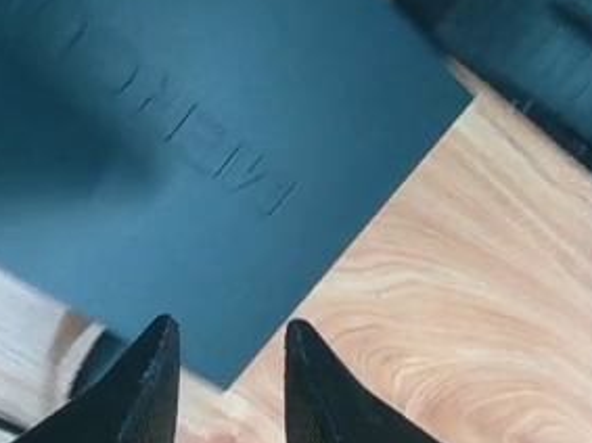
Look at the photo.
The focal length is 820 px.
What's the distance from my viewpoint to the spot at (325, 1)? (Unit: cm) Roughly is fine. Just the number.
18
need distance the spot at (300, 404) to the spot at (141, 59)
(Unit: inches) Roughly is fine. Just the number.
3
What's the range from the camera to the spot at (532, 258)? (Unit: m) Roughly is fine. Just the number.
0.27
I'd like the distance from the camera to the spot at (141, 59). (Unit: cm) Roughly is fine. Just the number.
16
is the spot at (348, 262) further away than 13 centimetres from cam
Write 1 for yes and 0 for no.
1
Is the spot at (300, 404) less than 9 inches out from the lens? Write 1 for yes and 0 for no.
1
